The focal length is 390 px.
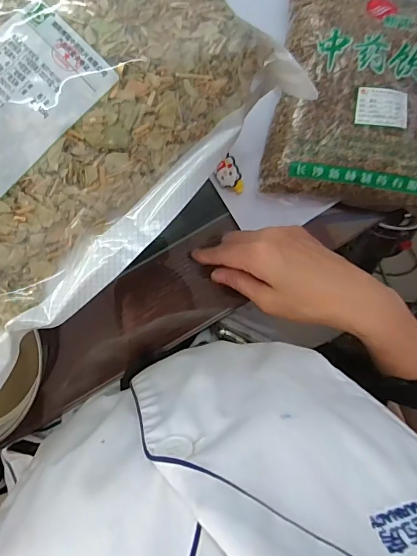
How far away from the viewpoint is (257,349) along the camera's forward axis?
1.046 feet

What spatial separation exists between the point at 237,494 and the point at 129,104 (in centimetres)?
19.4

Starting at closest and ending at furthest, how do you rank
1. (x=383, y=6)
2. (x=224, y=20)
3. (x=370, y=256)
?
(x=224, y=20) < (x=383, y=6) < (x=370, y=256)

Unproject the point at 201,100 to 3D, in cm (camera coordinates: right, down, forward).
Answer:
(-0.5, -10.8, 22.2)

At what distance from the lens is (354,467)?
209mm

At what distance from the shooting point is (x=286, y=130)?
35.6 cm

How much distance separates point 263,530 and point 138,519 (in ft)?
0.193

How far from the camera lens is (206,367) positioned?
29.1 centimetres

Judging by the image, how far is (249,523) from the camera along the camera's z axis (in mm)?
176

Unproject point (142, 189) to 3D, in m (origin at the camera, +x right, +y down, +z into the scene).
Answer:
(-0.043, -0.057, 0.236)

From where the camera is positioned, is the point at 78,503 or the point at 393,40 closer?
the point at 78,503

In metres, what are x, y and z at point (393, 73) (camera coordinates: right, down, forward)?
(0.162, -0.187, 0.354)

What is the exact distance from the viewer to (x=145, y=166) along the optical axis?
0.228m

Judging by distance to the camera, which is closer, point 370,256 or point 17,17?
point 17,17

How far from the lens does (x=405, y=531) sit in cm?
19.3

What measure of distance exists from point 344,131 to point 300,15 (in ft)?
0.386

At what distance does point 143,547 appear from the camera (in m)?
0.190

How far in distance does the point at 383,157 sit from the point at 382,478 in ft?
0.856

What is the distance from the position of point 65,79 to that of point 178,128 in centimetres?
7.1

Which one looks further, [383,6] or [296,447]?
[383,6]

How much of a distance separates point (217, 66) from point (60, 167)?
0.110 metres

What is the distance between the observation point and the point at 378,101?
13.91 inches

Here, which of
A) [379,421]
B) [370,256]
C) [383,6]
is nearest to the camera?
[379,421]
